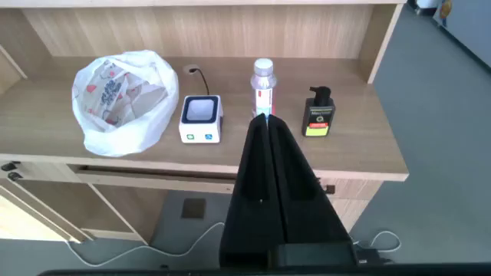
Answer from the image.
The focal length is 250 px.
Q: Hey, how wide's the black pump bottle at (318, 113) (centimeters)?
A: It's about 6.7 centimeters across.
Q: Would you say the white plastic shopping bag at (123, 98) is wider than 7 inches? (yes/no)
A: Yes
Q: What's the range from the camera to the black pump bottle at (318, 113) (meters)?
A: The depth is 0.578 meters.
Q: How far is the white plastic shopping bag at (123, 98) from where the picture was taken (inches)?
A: That's 28.7 inches.
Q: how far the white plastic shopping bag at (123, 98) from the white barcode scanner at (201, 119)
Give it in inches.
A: Estimated: 11.2 inches.
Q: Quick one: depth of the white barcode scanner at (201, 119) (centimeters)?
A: 61.3 centimeters or so.
